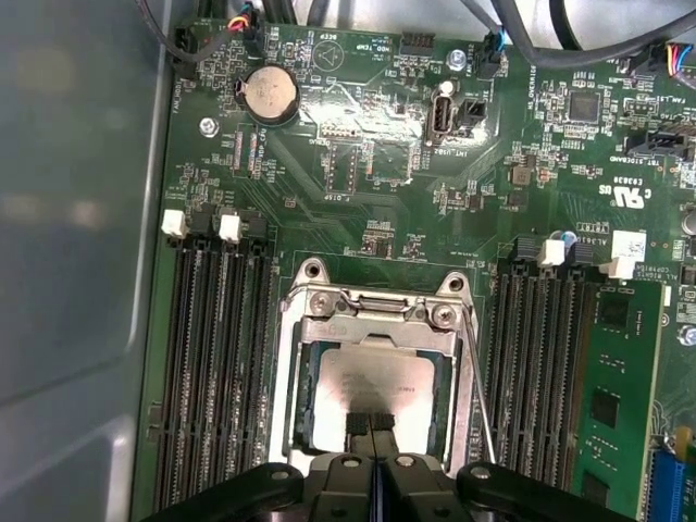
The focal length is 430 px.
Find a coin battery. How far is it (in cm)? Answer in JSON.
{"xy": [269, 91], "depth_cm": 16.4}
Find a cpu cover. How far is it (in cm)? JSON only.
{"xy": [327, 327], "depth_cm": 16.1}
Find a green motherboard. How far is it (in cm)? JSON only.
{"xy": [359, 163], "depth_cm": 16.9}
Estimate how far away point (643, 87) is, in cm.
16.8
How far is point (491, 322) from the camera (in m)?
0.167
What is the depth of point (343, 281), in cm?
16.8
